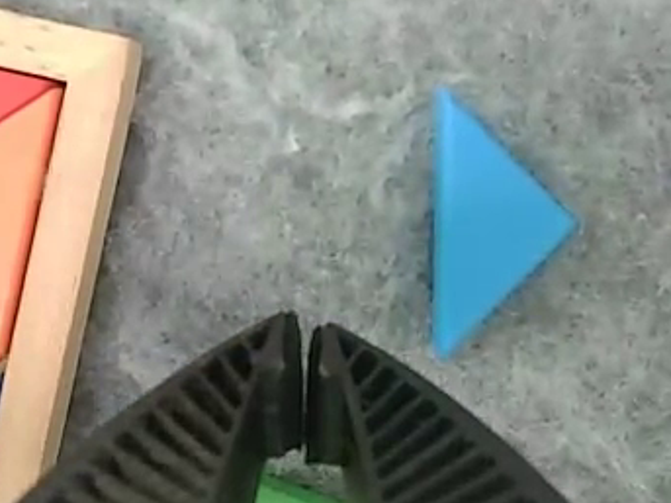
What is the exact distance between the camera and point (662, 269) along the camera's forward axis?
0.160 metres

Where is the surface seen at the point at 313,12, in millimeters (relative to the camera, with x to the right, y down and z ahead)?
(-4, -44, 160)

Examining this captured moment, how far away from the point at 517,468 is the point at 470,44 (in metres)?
0.086

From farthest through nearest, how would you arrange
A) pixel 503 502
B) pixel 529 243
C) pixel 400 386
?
pixel 529 243
pixel 400 386
pixel 503 502

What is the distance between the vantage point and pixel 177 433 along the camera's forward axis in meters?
0.104

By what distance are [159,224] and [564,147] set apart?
7.6 cm

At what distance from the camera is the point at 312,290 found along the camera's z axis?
0.535 feet

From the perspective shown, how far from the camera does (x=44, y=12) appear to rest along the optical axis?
0.534ft

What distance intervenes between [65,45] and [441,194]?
0.230ft

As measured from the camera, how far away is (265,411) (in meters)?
0.119

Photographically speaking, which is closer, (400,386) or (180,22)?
(400,386)

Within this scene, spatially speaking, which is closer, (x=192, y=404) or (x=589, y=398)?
(x=192, y=404)

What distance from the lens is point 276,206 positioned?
6.38 inches

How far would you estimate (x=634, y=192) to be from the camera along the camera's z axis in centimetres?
15.9

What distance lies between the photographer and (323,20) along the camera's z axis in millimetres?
160

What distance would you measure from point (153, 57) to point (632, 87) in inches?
3.46

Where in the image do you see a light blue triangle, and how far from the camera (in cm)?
[490, 224], 15.3 cm

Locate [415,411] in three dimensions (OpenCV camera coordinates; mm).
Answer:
(10, 20, 110)
